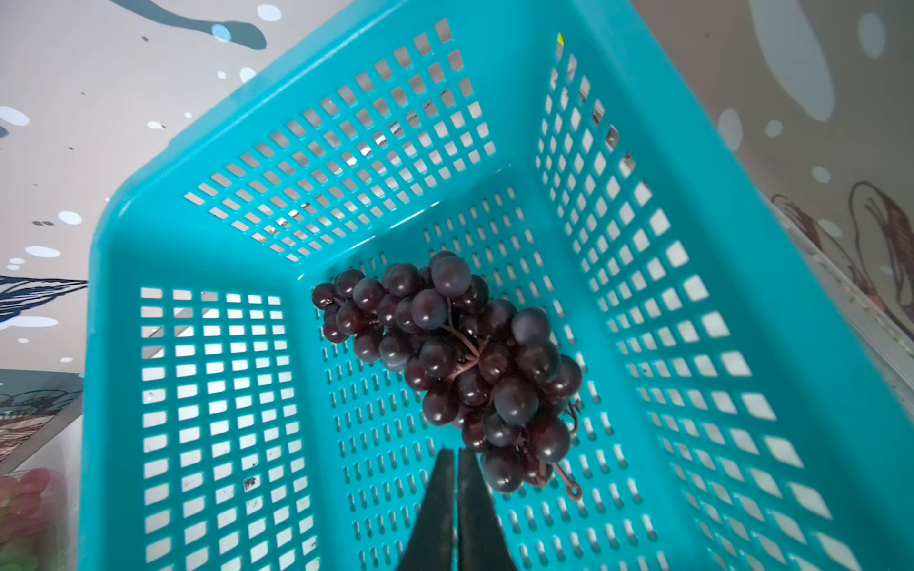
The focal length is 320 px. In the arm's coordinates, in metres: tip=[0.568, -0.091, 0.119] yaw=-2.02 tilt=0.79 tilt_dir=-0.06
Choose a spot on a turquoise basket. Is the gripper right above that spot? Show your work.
Turquoise basket: at (198, 394)
Spot straight below the gripper: (456, 465)
Error right in the image ≈ -0.159 m
Error up in the image ≈ 0.011 m
Image right, in the arm's axes = (cos(yaw), sin(yaw)) = (cos(-2.02), sin(-2.02)) = (-0.434, -0.901)
Image up, in the arm's axes = (-sin(yaw), cos(yaw)) = (0.901, -0.434)
Move = error right × image right + error up × image up = -0.159 × (-0.434, -0.901) + 0.011 × (0.901, -0.434) = (0.079, 0.138) m
Goal = tip + move = (0.568, -0.091) + (0.079, 0.138) = (0.647, 0.047) m
Length of the move = √(0.079² + 0.138²) = 0.159 m
Lined up (within 0.02 m)? 0.159 ≥ 0.02, so no
